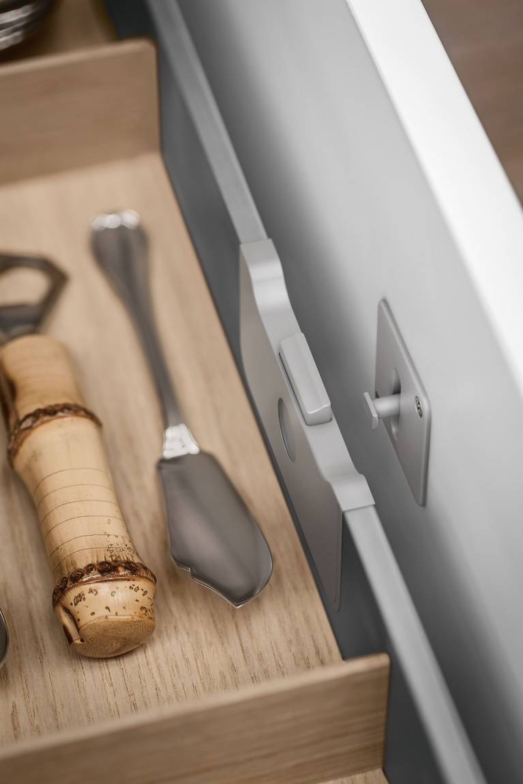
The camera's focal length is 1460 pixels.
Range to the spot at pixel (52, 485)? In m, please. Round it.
0.49 m
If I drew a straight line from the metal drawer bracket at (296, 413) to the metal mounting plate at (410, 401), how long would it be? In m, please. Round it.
0.05 m
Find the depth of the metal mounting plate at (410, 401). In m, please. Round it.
0.44 m
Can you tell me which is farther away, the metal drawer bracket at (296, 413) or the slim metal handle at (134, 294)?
the slim metal handle
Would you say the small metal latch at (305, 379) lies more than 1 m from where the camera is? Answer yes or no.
no
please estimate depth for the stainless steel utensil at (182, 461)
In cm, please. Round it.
53 cm
